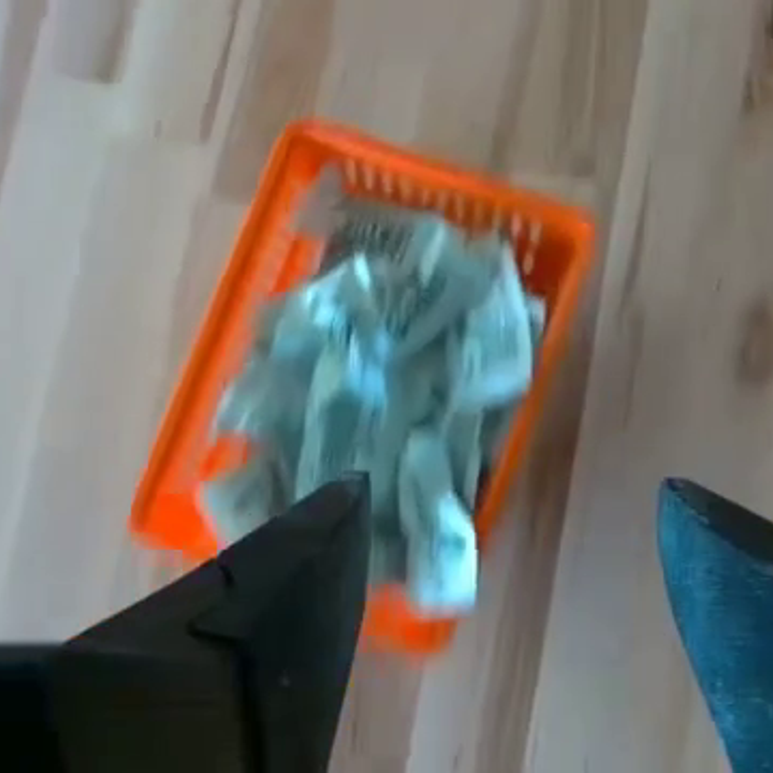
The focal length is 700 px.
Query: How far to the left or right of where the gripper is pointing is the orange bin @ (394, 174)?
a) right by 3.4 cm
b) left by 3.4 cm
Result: b
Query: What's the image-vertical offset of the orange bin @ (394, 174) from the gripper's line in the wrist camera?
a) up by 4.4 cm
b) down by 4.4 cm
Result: a
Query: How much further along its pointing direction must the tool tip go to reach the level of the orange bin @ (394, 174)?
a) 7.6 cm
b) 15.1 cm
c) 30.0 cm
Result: b
